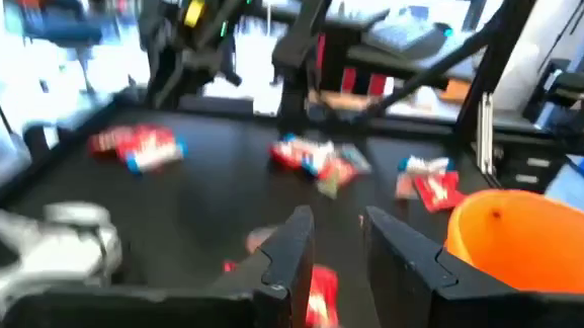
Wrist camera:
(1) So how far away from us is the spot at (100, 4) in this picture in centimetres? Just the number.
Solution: 173.1
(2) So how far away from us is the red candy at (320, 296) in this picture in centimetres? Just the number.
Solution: 34.7
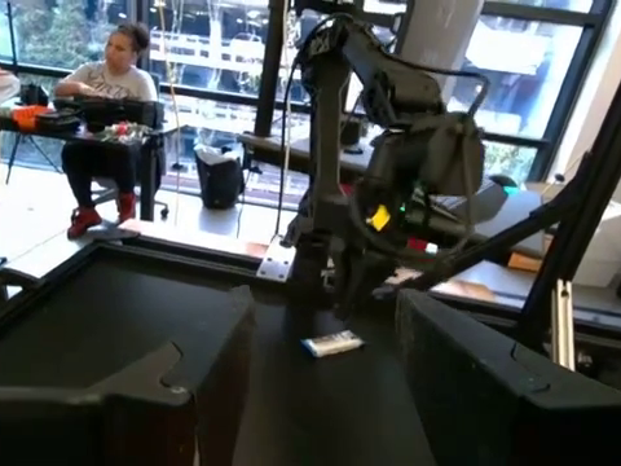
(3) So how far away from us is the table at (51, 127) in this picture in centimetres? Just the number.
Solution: 176.8
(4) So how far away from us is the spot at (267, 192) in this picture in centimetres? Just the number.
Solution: 323.1
